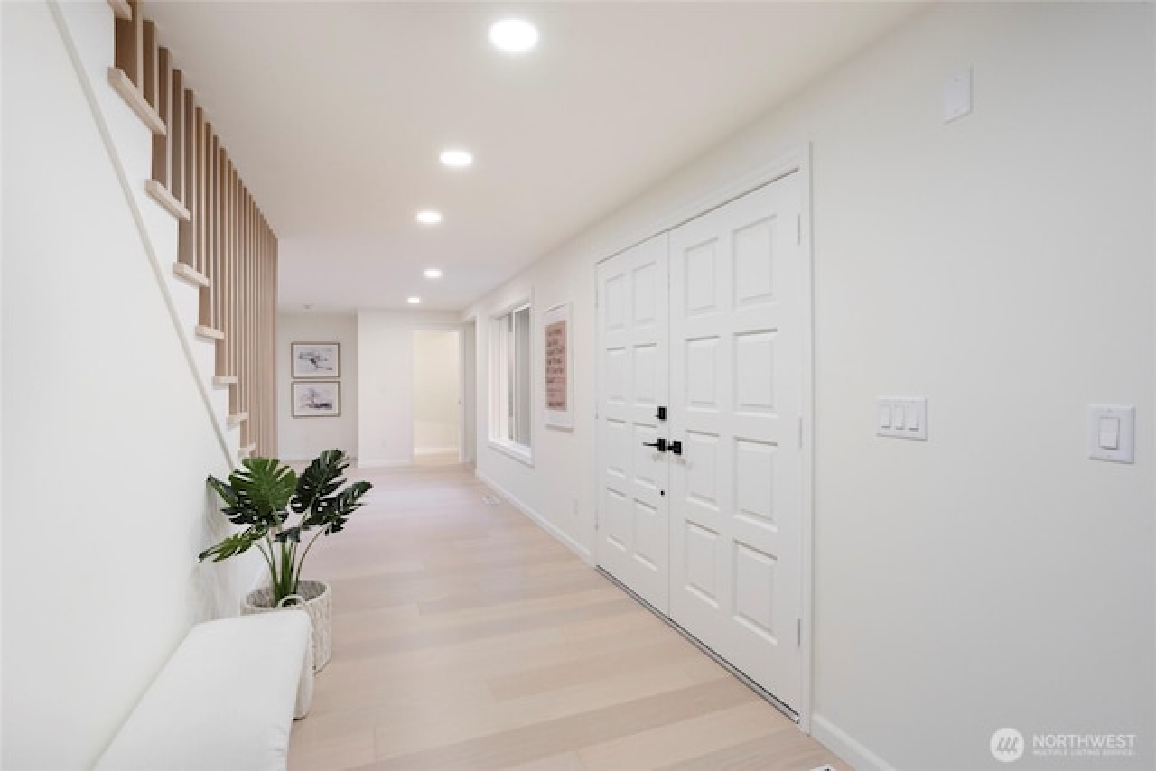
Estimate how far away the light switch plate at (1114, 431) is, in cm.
124.8
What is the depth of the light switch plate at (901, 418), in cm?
171.6
